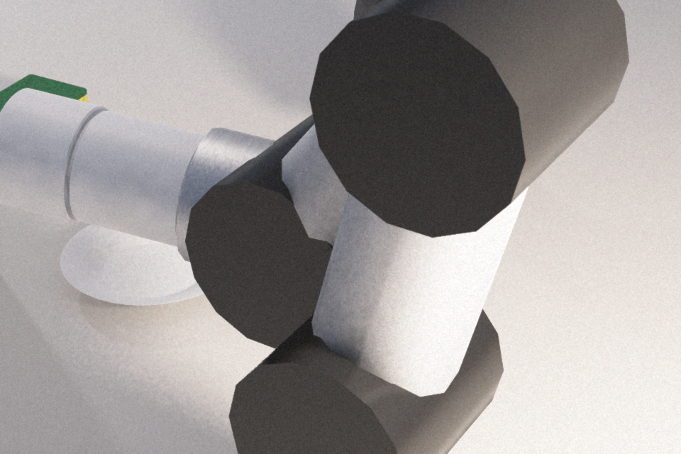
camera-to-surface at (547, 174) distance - 132.0cm
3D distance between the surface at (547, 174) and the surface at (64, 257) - 43.1cm
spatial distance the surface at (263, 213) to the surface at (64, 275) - 39.1cm
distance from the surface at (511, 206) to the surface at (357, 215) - 7.3cm
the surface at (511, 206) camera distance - 68.7cm
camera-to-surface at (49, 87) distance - 138.3cm
